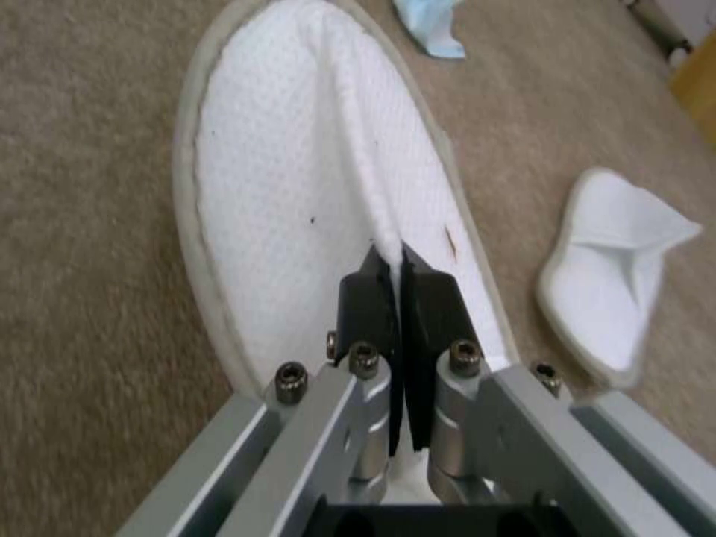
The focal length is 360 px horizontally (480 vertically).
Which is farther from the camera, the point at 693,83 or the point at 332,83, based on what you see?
the point at 693,83

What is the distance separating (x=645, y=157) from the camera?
1.892 feet

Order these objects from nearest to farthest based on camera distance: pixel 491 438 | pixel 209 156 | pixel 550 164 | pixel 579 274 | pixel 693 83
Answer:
pixel 491 438 < pixel 209 156 < pixel 579 274 < pixel 550 164 < pixel 693 83

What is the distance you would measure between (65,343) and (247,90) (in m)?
0.116

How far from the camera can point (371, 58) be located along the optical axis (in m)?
0.172

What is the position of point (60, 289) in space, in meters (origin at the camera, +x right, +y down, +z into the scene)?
(-0.138, 0.008, 0.166)

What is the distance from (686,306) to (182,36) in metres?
0.555

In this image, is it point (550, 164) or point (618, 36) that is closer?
point (550, 164)

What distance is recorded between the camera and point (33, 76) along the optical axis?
20.6 cm

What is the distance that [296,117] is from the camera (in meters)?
0.161

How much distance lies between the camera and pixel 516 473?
0.075 meters

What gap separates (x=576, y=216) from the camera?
358mm

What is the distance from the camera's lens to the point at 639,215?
36.6 centimetres

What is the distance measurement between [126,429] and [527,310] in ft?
0.896

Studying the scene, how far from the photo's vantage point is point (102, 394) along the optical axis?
155 mm

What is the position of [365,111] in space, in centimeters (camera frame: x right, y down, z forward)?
(0.3, -5.2, 16.2)

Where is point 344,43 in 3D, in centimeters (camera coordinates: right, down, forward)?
(-0.7, -7.7, 16.5)

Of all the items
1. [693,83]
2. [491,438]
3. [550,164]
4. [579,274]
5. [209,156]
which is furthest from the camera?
[693,83]

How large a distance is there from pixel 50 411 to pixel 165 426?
4.3 centimetres

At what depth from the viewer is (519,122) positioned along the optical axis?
43.8 cm

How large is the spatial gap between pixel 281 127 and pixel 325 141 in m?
0.020

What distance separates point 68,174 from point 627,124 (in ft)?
2.485

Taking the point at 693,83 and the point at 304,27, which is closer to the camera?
the point at 304,27
